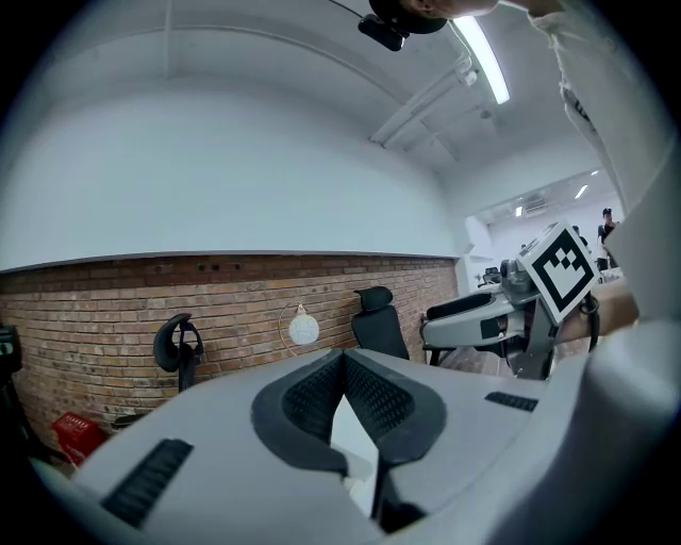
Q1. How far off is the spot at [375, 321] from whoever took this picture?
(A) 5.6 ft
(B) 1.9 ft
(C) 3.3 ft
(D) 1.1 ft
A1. C

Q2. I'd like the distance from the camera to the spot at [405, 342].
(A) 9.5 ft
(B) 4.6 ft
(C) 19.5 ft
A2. B

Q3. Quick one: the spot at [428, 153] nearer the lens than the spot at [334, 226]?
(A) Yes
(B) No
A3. B

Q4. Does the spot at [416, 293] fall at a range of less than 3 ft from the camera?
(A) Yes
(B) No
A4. B

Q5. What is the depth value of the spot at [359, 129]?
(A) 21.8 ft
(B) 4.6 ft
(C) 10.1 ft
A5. B

